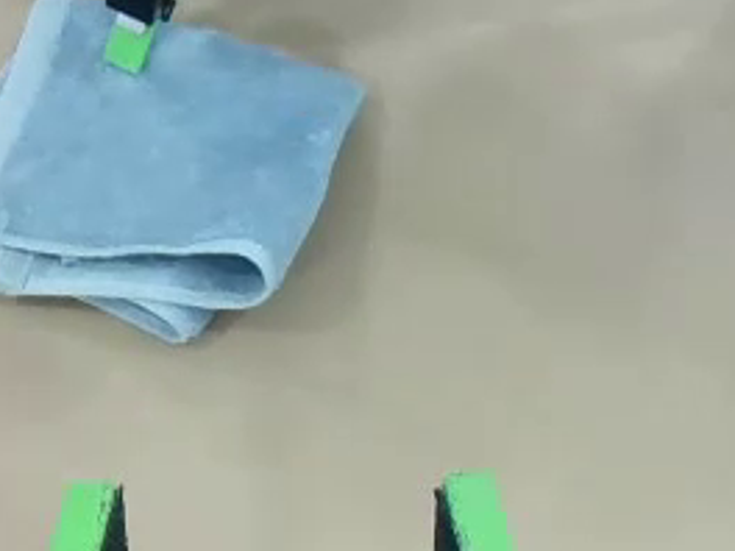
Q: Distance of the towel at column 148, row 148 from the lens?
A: about 51 cm
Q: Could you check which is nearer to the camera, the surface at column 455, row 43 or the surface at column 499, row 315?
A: the surface at column 499, row 315
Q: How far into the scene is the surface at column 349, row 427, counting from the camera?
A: about 46 cm
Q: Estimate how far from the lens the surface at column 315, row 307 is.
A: about 48 cm
